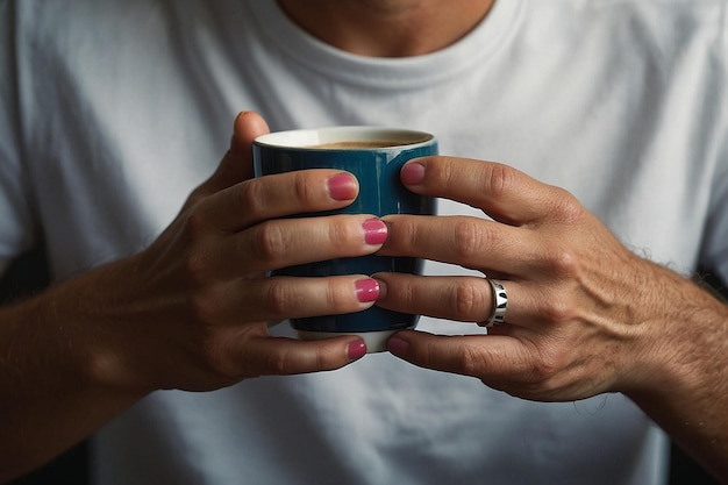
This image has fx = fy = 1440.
How far does the camera sit from the silver ring at x=497, y=305? Use a full sentence.

The camera is separated from the silver ring at x=497, y=305 by 66.7 cm.

From where the camera sits, does the blue ceramic mug at x=371, y=199 lie nearer than pixel x=485, y=34?

Yes

farther from camera: pixel x=392, y=102 or pixel x=272, y=261? Use a full sentence.

Given pixel x=392, y=102 and pixel x=272, y=261, the farther one from the lens is pixel x=392, y=102.

The blue ceramic mug at x=371, y=199 to the silver ring at x=497, y=305, how far? Use a full sentence.

The distance separating the blue ceramic mug at x=371, y=199 and the silver ring at x=497, y=305 is roughly 7.6 cm.

Please tell me the depth of pixel x=13, y=121 as seen from the camera. Use a full sentence.

Seen from the camera, pixel x=13, y=121 lies at a depth of 94.1 cm.

